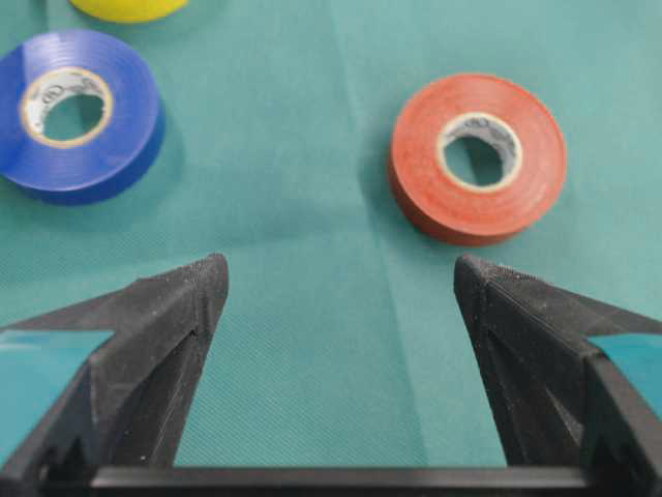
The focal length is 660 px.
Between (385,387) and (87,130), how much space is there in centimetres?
17.0

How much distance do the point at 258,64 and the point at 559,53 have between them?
0.473 ft

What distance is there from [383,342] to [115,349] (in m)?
0.176

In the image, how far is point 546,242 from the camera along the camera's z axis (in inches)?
11.29

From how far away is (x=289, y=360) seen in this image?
0.265 m

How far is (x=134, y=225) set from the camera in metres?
0.279

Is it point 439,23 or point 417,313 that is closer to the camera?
point 417,313

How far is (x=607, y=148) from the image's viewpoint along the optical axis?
0.302 metres

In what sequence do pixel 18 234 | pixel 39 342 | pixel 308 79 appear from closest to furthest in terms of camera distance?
1. pixel 39 342
2. pixel 18 234
3. pixel 308 79

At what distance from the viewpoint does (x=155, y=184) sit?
11.21 inches

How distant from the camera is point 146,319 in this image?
0.382 ft

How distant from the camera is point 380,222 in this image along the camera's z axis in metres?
0.285

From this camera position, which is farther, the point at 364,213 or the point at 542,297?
the point at 364,213

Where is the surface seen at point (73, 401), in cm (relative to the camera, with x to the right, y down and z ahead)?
(-3.5, 2.2, 9.3)

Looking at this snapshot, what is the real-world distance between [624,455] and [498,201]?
0.646 ft

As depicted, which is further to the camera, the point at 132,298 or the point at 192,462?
the point at 192,462

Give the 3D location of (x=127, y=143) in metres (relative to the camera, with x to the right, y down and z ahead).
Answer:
(-0.080, -0.041, 0.271)

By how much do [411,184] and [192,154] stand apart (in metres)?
0.096

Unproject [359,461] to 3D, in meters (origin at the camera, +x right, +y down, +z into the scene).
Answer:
(0.015, 0.084, 0.255)

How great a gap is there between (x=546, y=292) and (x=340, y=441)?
0.153 metres

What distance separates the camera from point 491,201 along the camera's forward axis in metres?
0.272

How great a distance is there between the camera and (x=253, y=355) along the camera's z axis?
26.5cm

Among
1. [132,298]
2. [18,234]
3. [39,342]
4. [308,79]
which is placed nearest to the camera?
[39,342]
